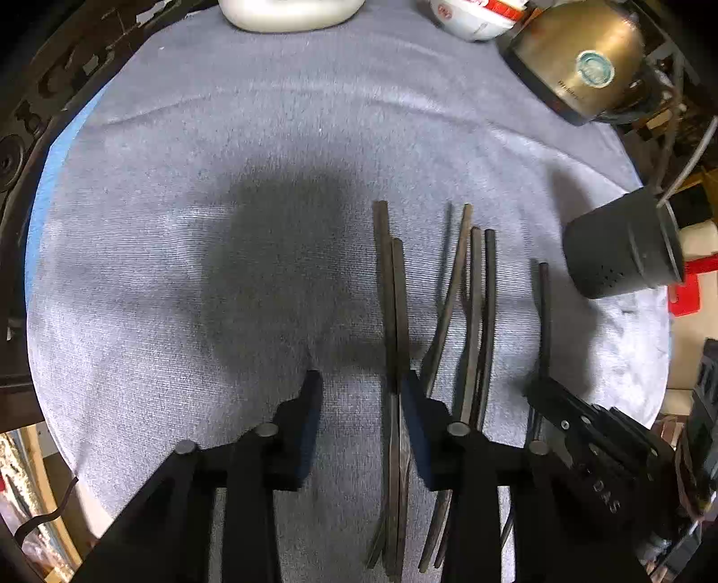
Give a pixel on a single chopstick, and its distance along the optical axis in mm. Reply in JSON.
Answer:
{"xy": [544, 313], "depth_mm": 163}

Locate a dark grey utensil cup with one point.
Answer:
(623, 242)

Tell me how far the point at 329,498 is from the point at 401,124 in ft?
0.801

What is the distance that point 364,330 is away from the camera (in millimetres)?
141

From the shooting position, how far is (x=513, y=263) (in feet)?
0.540

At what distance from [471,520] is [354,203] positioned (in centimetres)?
15.2

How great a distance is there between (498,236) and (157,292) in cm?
21.4

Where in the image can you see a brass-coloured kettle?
[583,58]

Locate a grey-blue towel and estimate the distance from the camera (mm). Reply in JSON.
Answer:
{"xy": [224, 179], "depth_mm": 137}

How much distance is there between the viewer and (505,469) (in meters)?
0.063

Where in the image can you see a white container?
(287, 14)

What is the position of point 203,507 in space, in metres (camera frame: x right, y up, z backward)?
(-0.044, -0.057, -0.054)

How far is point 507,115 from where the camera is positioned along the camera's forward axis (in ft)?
0.622

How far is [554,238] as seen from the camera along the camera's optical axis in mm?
177

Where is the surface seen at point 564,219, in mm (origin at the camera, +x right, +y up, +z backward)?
(181, 77, -184)

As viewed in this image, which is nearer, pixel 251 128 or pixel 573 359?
pixel 251 128

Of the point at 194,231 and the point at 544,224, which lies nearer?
the point at 194,231

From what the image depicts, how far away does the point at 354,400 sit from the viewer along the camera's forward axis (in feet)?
0.447

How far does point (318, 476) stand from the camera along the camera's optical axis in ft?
0.420

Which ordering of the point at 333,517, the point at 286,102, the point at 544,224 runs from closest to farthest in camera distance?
the point at 333,517
the point at 286,102
the point at 544,224

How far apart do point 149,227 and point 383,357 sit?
15.8 cm

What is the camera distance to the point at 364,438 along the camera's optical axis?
0.442 ft

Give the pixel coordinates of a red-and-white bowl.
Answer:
[471, 17]
